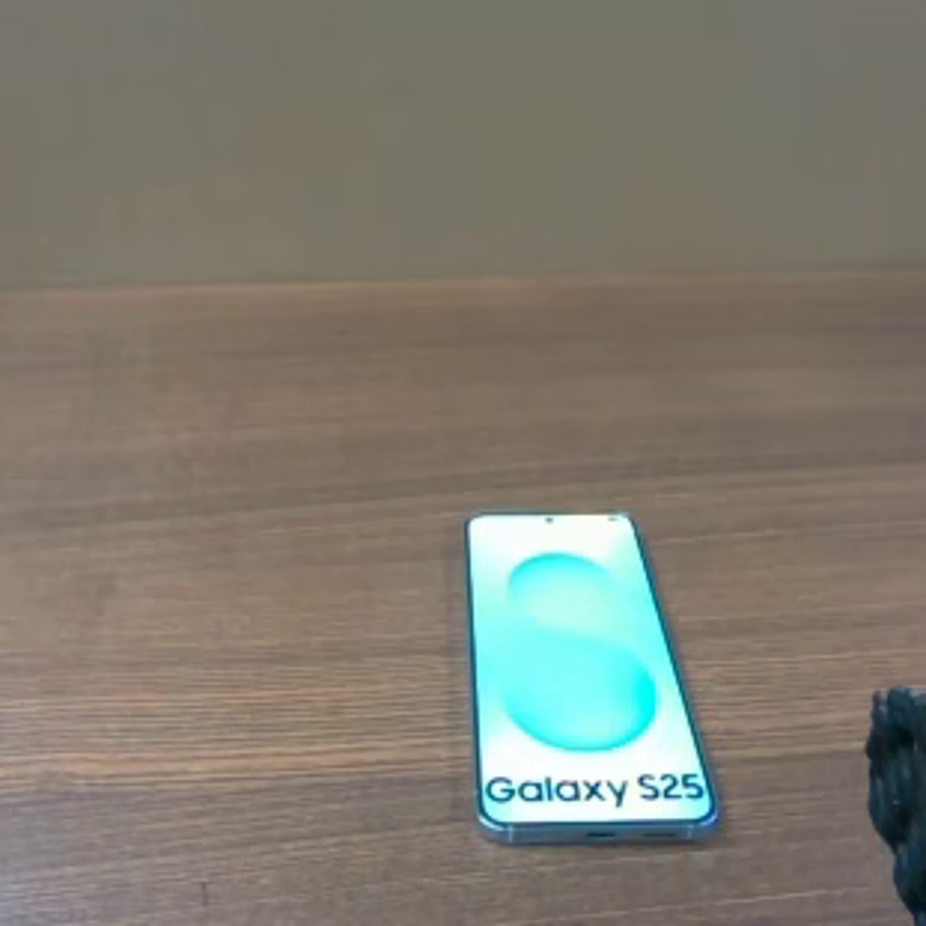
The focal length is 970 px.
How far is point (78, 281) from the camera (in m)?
0.595
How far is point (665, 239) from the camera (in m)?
0.619
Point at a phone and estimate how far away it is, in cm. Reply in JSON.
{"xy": [591, 751], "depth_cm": 29.4}
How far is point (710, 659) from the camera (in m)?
0.336
